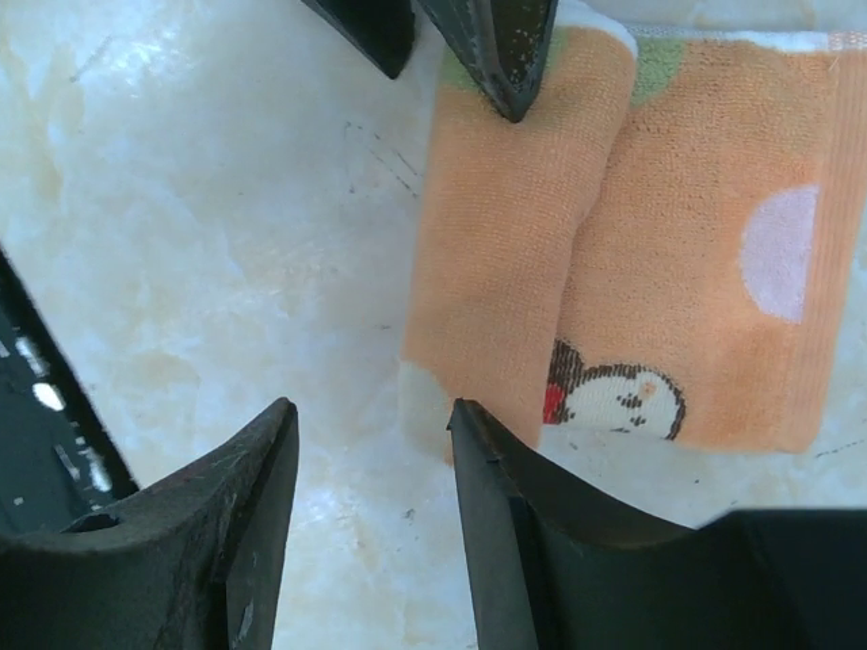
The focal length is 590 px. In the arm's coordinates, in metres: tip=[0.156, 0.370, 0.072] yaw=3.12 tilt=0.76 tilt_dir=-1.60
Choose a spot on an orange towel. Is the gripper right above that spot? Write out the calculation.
Orange towel: at (650, 263)
Going straight down, the gripper lands at: (380, 369)
Error right in the picture: about 0.086 m
Error up in the picture: about 0.038 m
Picture right, in the arm's axes = (cos(yaw), sin(yaw)) = (cos(3.12), sin(3.12)) = (-1.000, 0.022)
Picture up, in the arm's axes = (-sin(yaw), cos(yaw)) = (-0.022, -1.000)
Move = error right * picture right + error up * picture up = 0.086 * (-1.000, 0.022) + 0.038 * (-0.022, -1.000) = (-0.087, -0.036) m
Target = tip + move = (0.156, 0.370) + (-0.087, -0.036) = (0.069, 0.334) m
Distance to move = sqrt((-0.087)^2 + (-0.036)^2) = 0.094 m
Lined up (within 0.02 m)? 0.094 >= 0.02, so no
